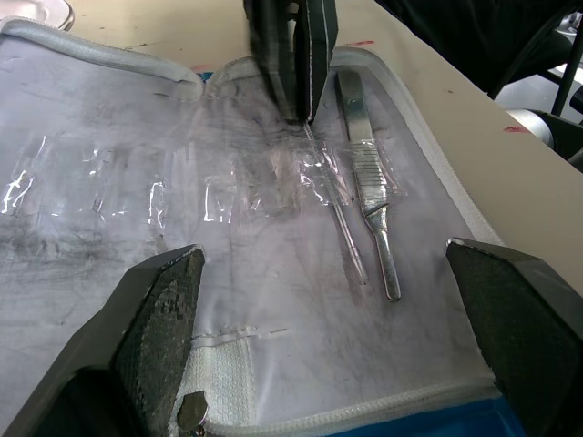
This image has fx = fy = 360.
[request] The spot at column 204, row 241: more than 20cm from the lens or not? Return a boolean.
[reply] False
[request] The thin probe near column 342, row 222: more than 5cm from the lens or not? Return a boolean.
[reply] True
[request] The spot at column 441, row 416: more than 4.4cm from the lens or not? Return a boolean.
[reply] True
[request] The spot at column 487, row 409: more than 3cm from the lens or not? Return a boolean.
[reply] True
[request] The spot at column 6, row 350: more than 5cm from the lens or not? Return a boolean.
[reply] True
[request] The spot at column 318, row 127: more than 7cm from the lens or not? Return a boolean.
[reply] True
